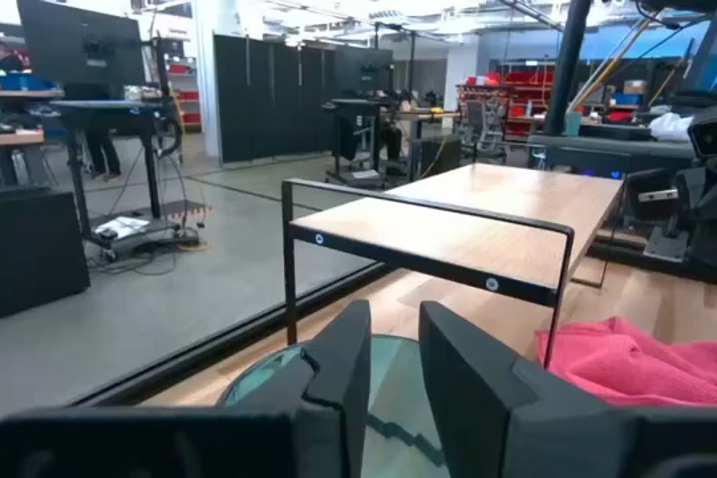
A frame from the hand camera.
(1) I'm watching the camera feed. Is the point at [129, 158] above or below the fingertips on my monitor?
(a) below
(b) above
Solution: b
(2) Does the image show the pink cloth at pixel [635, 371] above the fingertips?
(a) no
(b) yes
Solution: a
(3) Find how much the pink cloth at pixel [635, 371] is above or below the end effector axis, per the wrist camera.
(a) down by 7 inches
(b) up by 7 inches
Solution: a
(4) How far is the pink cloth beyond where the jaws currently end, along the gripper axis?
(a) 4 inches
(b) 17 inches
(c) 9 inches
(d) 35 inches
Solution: c
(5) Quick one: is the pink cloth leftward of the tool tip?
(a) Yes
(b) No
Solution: b
